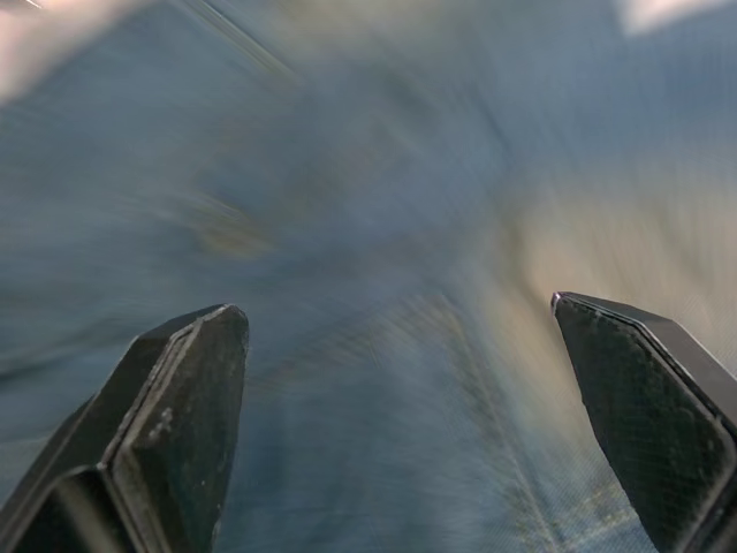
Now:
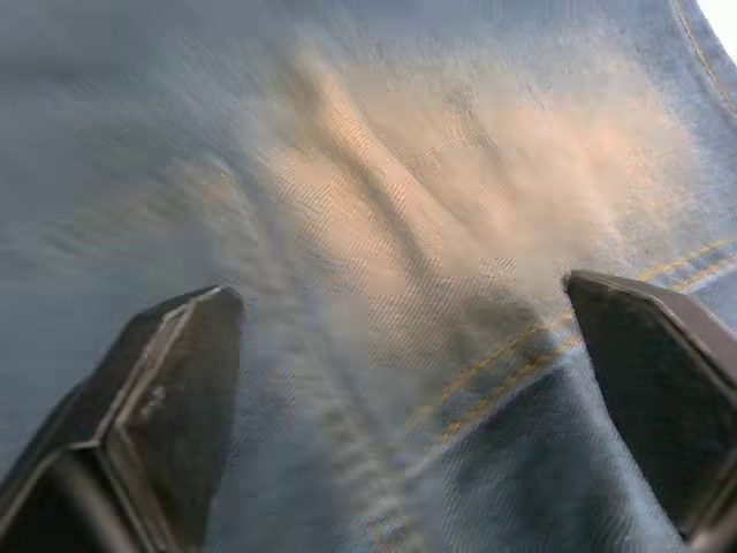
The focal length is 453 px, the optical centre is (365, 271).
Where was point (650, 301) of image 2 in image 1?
on the gripper
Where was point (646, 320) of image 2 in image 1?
on the gripper
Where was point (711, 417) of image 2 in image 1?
on the gripper
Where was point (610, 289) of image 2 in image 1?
on the gripper
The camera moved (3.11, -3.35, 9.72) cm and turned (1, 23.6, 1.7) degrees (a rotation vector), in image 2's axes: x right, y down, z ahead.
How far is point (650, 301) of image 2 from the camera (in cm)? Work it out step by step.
Same point in image 1: it moves with the camera, so can't triangulate
Estimated depth ≈ 7.2 cm
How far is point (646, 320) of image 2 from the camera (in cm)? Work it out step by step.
Same point in image 1: it moves with the camera, so can't triangulate
Estimated depth ≈ 7.2 cm
